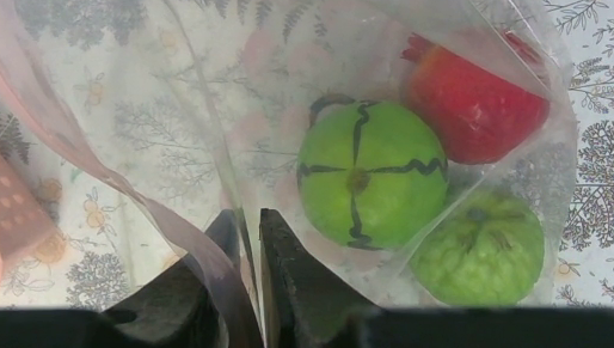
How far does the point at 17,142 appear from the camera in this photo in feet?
1.132

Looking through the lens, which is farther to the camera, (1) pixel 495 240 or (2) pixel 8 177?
(2) pixel 8 177

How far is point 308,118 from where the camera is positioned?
336 mm

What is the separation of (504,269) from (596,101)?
0.136 m

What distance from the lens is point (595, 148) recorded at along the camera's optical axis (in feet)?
1.115

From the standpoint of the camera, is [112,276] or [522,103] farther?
[112,276]

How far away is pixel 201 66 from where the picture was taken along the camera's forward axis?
0.336m

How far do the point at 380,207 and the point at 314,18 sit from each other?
0.138m

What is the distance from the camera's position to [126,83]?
1.112 ft

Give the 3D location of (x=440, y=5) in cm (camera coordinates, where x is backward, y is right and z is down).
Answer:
(-32.2, 8.0, -10.3)

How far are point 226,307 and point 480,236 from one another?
207mm

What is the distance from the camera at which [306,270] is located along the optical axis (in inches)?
3.90

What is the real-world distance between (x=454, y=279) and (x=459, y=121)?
84 mm

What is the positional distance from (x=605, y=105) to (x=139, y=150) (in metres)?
0.299

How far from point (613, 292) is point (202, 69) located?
0.985 feet

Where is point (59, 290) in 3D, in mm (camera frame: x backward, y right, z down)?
(-358, -179, 84)

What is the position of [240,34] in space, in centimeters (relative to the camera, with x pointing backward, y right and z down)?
(-33.2, -4.4, -9.1)

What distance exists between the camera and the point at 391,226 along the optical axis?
0.862 ft

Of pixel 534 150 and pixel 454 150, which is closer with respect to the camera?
pixel 454 150

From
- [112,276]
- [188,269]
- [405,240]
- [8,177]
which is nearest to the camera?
[188,269]

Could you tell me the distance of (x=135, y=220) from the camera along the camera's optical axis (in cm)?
35.1

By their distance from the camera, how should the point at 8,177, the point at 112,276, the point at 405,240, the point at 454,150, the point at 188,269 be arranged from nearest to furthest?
1. the point at 188,269
2. the point at 405,240
3. the point at 454,150
4. the point at 8,177
5. the point at 112,276

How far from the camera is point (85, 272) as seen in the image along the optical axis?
35.6cm
